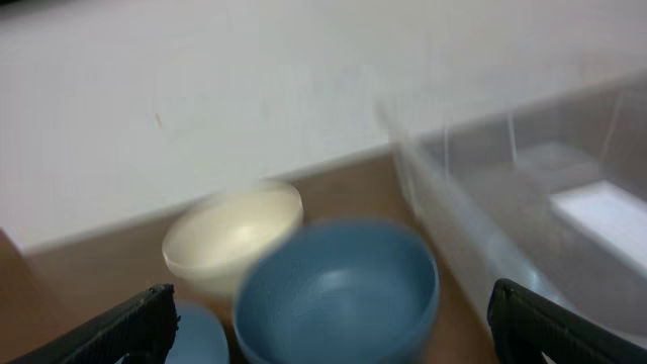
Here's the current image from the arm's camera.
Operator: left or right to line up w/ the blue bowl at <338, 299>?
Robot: Right.
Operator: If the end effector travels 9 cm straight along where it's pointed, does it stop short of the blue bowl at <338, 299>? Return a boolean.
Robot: True
